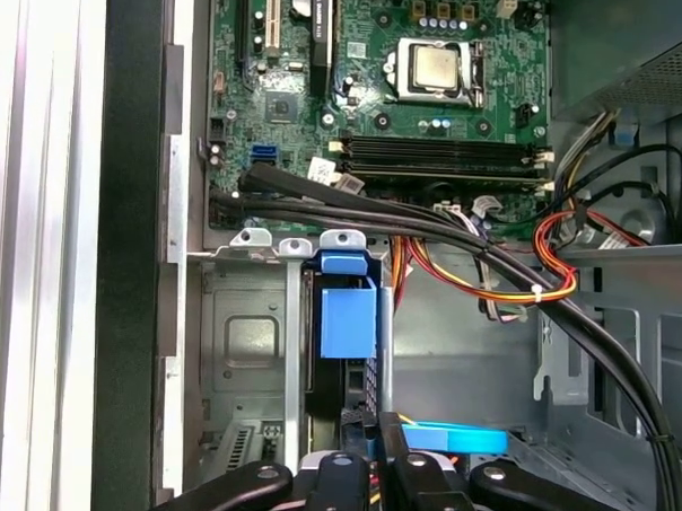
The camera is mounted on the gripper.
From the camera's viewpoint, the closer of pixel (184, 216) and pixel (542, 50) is pixel (184, 216).
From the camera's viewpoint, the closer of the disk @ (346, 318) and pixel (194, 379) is the disk @ (346, 318).
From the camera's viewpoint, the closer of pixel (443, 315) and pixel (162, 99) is pixel (162, 99).
